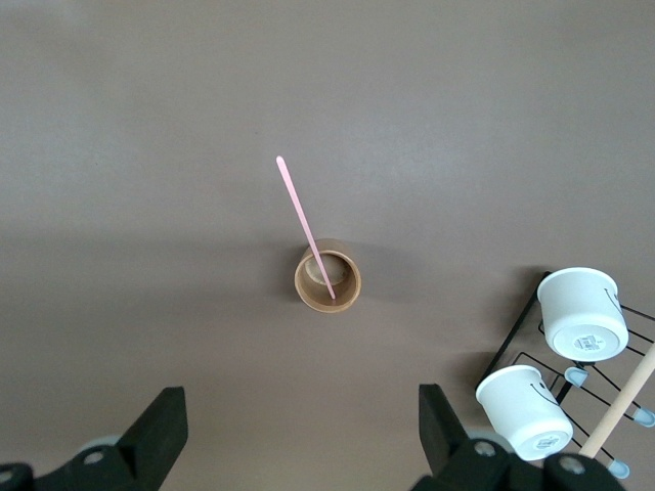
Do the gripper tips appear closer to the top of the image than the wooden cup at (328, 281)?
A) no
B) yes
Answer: A)
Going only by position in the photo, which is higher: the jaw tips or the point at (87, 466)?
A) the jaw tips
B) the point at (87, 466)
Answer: A)
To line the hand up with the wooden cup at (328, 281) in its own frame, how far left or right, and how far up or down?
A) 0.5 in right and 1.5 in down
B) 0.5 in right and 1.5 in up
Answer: A)
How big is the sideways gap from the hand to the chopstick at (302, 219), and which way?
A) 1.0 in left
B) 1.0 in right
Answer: A)
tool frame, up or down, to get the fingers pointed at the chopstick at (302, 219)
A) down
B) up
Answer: B)
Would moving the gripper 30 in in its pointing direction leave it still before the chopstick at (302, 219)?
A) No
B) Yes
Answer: A)
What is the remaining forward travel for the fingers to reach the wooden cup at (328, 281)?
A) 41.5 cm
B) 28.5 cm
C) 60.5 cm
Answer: A)
